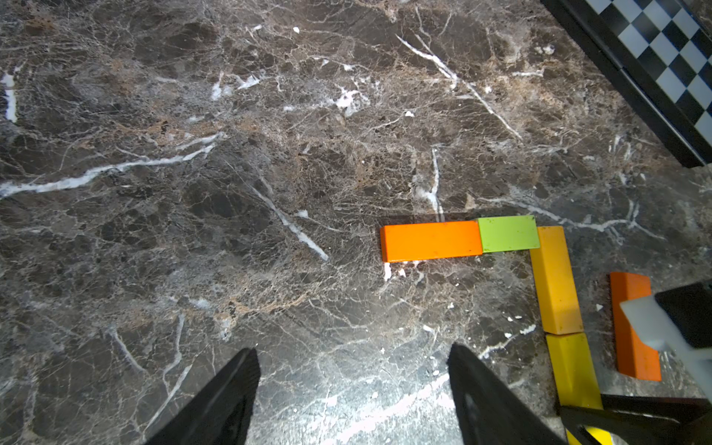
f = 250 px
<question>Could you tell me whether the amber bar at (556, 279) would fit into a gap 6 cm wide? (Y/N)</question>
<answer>Y.</answer>
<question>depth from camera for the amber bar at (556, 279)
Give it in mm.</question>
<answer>229 mm.</answer>
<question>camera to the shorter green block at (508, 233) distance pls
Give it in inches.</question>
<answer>9.0 in.</answer>
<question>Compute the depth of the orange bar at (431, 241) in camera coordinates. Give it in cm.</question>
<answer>21.5 cm.</answer>
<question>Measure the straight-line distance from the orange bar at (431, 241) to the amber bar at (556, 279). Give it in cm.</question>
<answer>12.5 cm.</answer>
